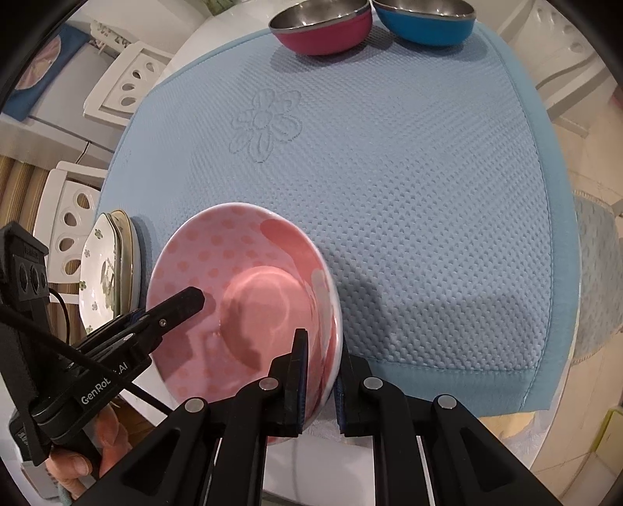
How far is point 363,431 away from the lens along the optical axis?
62 mm

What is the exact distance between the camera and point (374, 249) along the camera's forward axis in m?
0.161

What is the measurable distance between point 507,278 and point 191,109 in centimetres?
42.7

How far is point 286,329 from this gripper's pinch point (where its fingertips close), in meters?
0.035

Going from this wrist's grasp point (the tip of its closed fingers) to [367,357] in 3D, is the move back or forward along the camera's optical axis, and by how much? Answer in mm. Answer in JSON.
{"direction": "forward", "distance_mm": 27}

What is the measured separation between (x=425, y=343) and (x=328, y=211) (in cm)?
11.7

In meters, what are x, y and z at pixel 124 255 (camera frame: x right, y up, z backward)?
(-0.214, 0.023, -0.207)

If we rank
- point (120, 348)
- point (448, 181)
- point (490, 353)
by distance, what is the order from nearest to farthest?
1. point (120, 348)
2. point (490, 353)
3. point (448, 181)

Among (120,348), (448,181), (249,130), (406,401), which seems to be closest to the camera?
(406,401)

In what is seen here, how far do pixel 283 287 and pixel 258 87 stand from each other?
0.815 feet

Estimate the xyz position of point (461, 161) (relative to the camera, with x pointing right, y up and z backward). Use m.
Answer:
(0.113, 0.088, -0.142)

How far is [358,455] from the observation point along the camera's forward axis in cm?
15.3

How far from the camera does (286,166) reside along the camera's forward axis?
0.192 m

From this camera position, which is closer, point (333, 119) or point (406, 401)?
point (406, 401)

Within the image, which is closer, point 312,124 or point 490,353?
point 490,353

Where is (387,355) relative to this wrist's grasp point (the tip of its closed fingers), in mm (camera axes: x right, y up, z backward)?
(49, -17, -22)

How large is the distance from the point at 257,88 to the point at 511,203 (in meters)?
0.291

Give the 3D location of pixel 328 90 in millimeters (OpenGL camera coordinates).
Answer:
(15, 185, -186)

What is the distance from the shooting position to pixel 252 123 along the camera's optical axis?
212 millimetres

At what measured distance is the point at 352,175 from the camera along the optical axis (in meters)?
0.171

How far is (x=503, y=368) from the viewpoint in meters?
0.120

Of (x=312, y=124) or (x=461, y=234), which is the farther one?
(x=312, y=124)

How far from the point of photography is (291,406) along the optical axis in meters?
0.066

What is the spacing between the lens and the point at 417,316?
14.7 cm

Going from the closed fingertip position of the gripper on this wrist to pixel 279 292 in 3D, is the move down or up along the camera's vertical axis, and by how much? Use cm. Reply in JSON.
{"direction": "up", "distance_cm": 2.6}

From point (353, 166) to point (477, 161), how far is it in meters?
0.101

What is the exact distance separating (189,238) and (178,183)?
0.535ft
